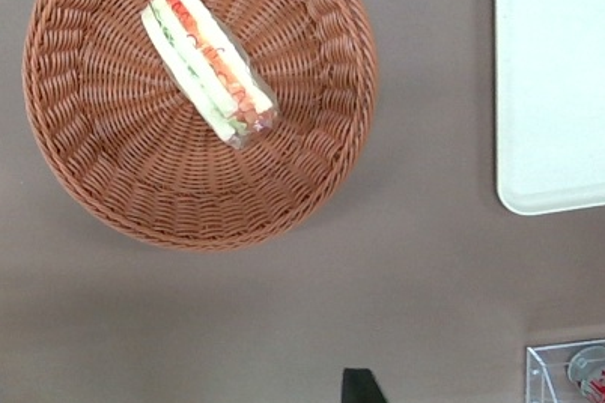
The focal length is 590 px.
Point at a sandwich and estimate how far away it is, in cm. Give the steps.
Position in the image: (208, 65)
Edges: (176, 84), (235, 41)
Size in the image = sqrt((235 - 176)**2 + (84 - 41)**2) = 73 px
True size ~ 5.5 cm
Distance from the camera = focal length * true size / size in the image = 590 * 5.5 / 73 = 44.5 cm
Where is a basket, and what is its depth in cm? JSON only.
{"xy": [94, 122], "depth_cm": 54.5}
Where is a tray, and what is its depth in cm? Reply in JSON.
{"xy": [598, 62], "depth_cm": 51.9}
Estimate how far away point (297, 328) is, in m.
0.622
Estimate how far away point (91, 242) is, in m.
0.596
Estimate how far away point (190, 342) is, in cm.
63.1
